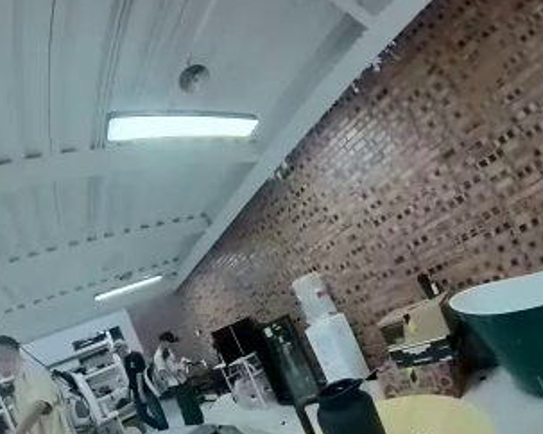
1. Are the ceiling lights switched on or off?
The ceiling lights are switched on.
2. How much farther from the viewer is the spot at [275, 241] than the teapot @ [352, 422]? Tell me briefly.
By about 9.0 feet.
3. Which has the lower depth value, the spot at [255, 113] or the spot at [466, 241]? Tell me briefly.
The spot at [466, 241].
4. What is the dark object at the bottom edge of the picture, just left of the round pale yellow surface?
A black jug or pitcher
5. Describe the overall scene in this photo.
This is a tilted view of an indoor workspace with a white ceiling and a long wall patterned in brown brick-like blocks. Several people are in the background on the left, near shelves and equipment. Boxes, a white water dispenser and a large green bowl-like container with a white inside are along the right side.
